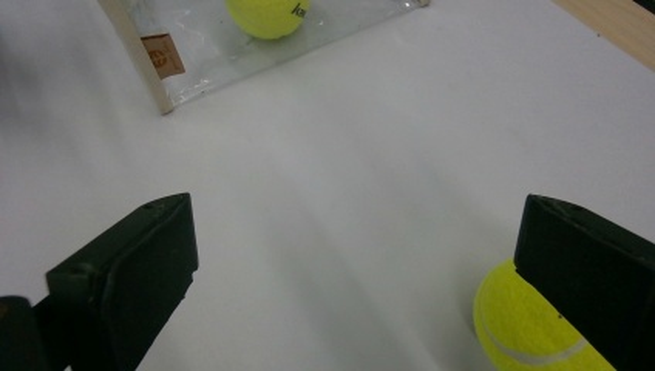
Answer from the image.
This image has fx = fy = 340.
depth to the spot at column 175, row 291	3 inches
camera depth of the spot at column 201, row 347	7 inches
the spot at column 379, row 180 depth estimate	9 inches
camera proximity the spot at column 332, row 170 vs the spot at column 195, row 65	the spot at column 332, row 170
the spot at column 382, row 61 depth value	11 inches
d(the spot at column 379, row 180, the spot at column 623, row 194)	6 inches
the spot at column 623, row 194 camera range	9 inches
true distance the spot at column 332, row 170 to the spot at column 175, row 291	6 inches
